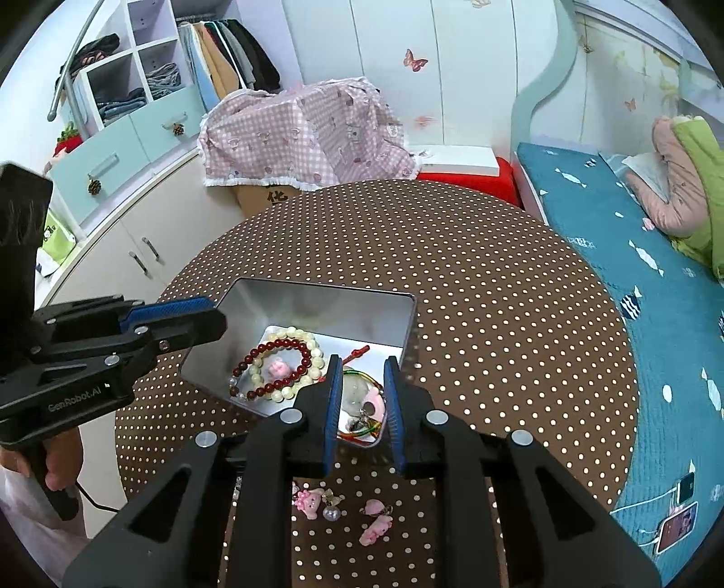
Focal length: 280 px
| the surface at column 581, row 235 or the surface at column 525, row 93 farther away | surface at column 525, row 93 |
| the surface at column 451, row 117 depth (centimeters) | 119.8 |
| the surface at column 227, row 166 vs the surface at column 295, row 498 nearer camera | surface at column 295, row 498 |
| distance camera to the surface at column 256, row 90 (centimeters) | 105.7 |
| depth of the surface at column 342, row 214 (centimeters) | 37.2 |
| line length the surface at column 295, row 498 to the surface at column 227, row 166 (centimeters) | 114.1 |
